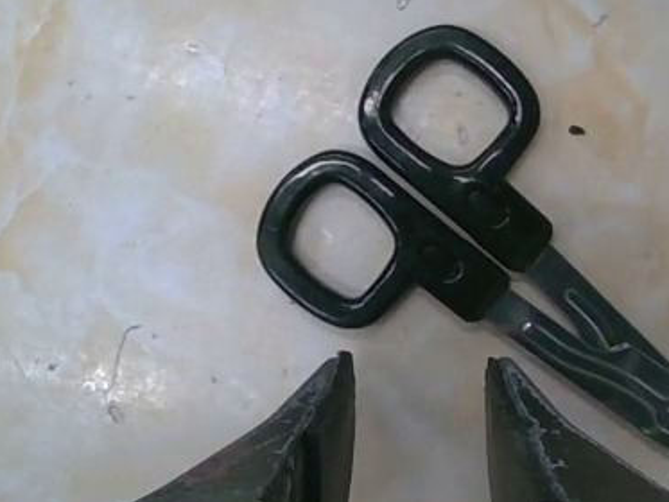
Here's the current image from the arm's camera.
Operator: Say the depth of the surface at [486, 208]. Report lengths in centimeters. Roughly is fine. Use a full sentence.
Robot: Seen from the camera, the surface at [486, 208] lies at a depth of 15 cm.
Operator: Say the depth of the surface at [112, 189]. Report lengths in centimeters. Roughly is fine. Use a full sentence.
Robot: Seen from the camera, the surface at [112, 189] lies at a depth of 16 cm.
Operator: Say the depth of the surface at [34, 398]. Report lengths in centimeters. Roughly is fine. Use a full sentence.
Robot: Seen from the camera, the surface at [34, 398] lies at a depth of 17 cm.
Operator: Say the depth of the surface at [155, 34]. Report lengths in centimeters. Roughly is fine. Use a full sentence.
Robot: Seen from the camera, the surface at [155, 34] lies at a depth of 16 cm.
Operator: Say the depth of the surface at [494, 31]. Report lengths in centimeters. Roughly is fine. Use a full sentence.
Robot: Seen from the camera, the surface at [494, 31] lies at a depth of 15 cm.
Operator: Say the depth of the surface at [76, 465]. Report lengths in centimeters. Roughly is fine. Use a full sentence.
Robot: Seen from the camera, the surface at [76, 465] lies at a depth of 17 cm.
